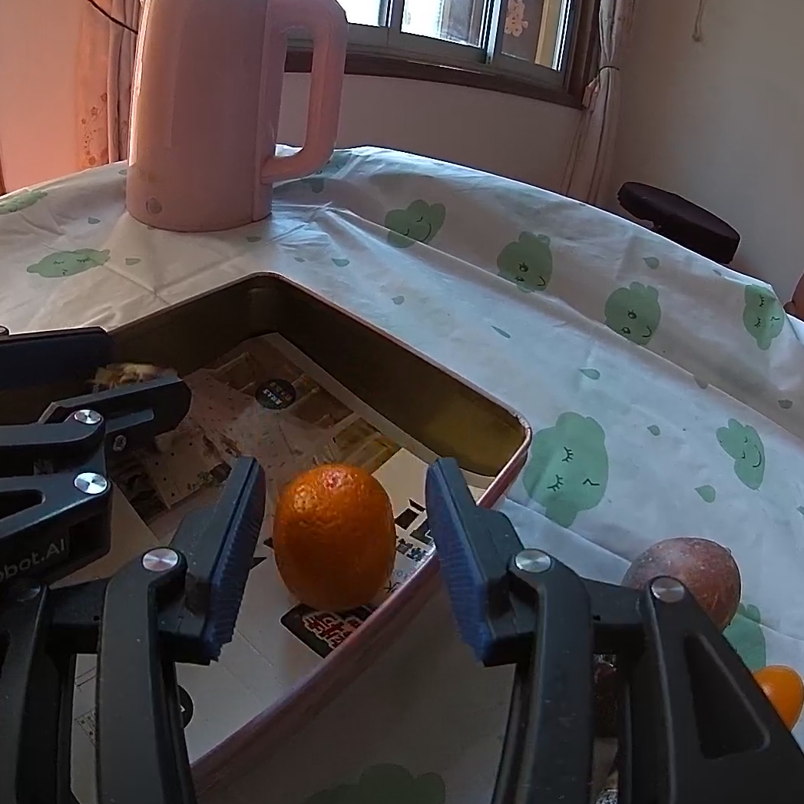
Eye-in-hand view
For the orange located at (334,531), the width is 35 mm.
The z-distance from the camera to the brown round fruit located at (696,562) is 109 mm.
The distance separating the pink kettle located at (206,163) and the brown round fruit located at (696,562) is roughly 393 mm.
